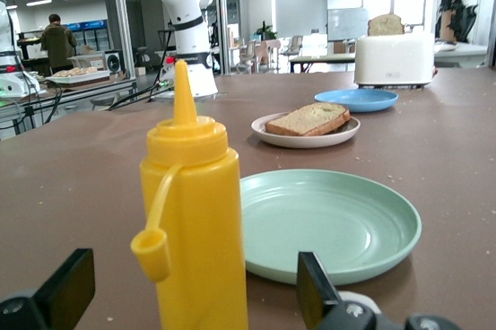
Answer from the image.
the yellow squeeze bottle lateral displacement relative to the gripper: Left 0.004 m
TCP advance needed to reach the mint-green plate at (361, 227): 0.163 m
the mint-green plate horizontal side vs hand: Right
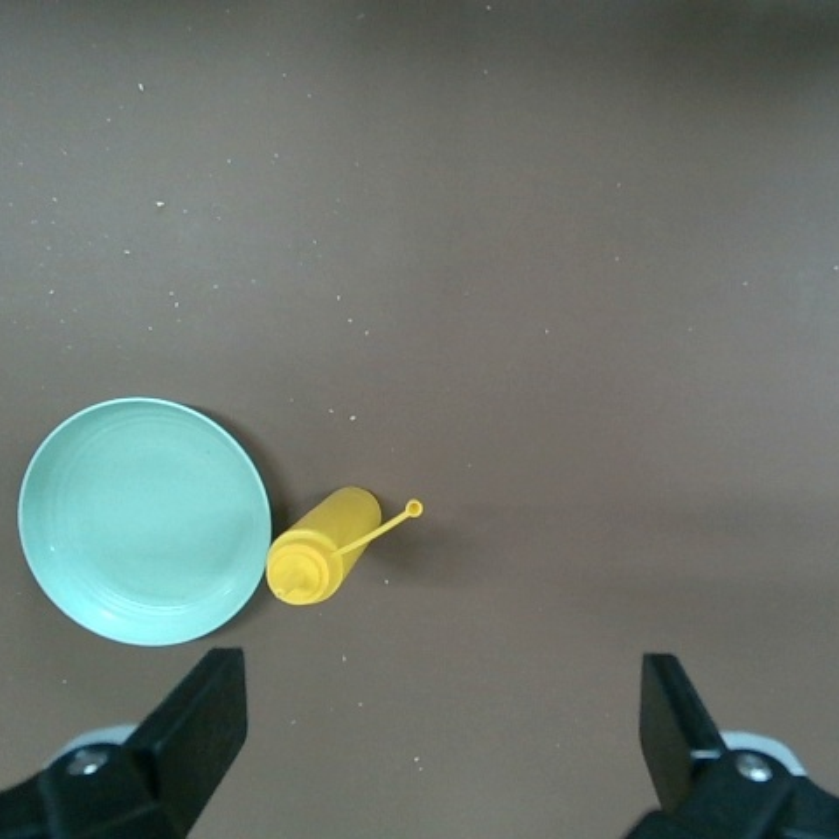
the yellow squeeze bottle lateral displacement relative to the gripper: Left 0.092 m
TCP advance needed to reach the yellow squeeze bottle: 0.236 m
